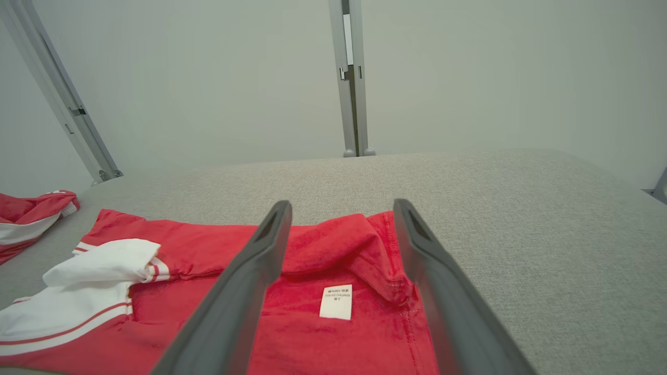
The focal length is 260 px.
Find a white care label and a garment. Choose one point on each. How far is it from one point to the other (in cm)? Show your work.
White care label: at (336, 296), depth ≈ 22.4 cm
Garment: at (341, 250), depth ≈ 23.4 cm
Offset across the image ≈ 3.7 cm
Depth offset = 23.4 - 22.4 = 1.0 cm
Total distance = √(offset across the image² + depth offset²) = √(3.7² + 1.0²) = 3.8 cm
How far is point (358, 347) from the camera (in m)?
0.190
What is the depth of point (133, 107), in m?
0.925
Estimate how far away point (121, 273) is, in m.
0.258
